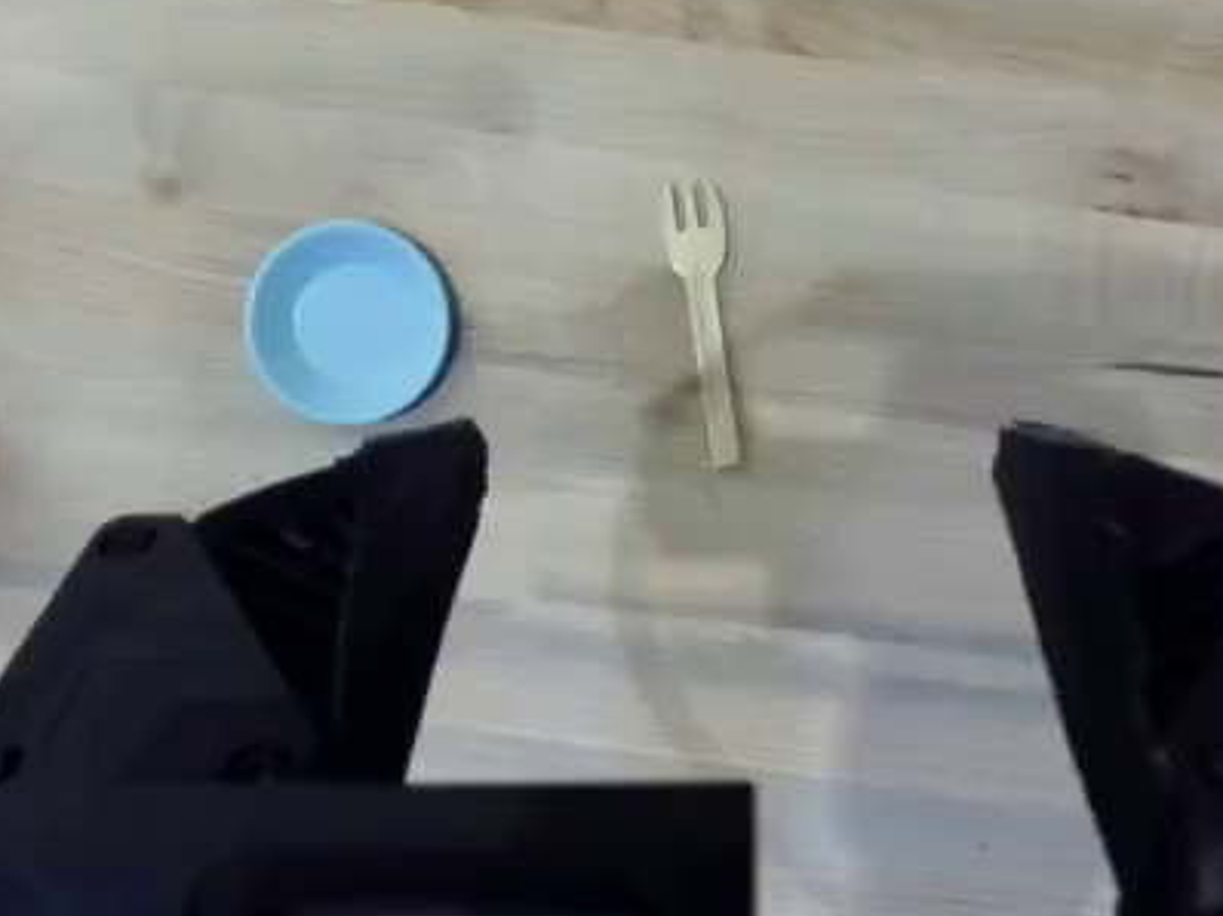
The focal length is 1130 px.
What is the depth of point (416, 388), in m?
0.43
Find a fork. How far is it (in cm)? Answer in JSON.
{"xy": [708, 321], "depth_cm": 43.8}
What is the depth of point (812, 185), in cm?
44.2
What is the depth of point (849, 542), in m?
0.45
